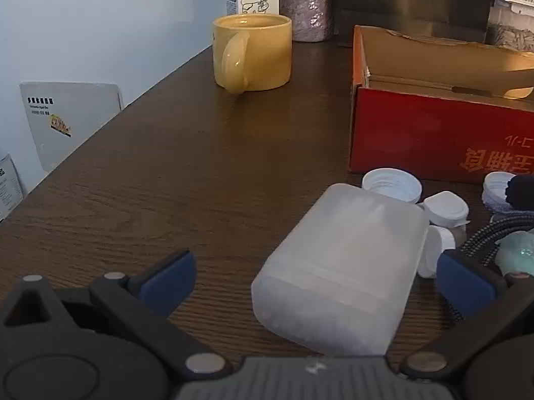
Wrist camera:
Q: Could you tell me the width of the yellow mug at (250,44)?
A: approximately 9.2cm
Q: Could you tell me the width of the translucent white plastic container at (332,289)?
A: approximately 6.3cm
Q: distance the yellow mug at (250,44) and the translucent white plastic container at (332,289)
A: approximately 31.4cm
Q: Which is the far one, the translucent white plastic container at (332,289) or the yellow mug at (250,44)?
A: the yellow mug
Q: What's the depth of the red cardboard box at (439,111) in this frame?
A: approximately 25.5cm
